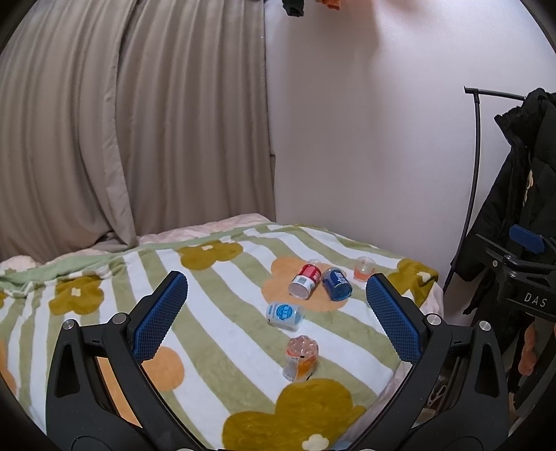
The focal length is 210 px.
The estimated depth of the surface at [189, 237] from the camera is 39 inches.
The estimated depth of the surface at [200, 128] from the camera is 44 inches.
The estimated depth of the surface at [335, 178] from the camera is 41 inches.
The estimated depth of the surface at [282, 386] from the camera is 11 inches.
The estimated depth of the surface at [222, 35] from the camera is 39 inches.
The estimated depth of the surface at [416, 141] from the camera is 28 inches.
